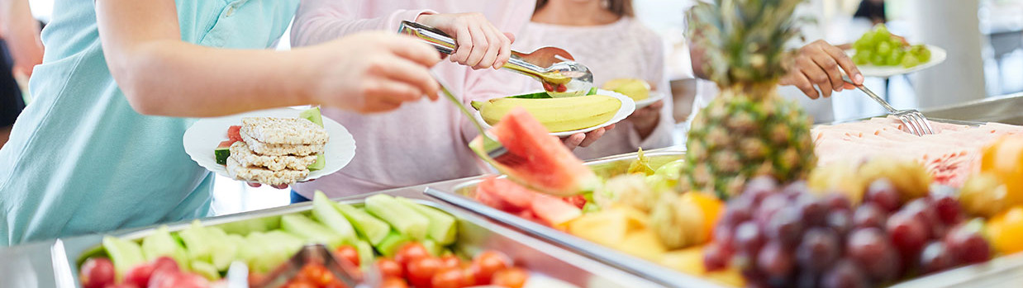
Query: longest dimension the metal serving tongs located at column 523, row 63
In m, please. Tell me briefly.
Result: 0.27 m, roughly.
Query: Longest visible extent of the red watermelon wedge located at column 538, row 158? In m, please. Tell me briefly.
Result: Best guess, 0.13 m.
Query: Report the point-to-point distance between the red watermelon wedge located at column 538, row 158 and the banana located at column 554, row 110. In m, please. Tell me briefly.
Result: 0.22 m or so.
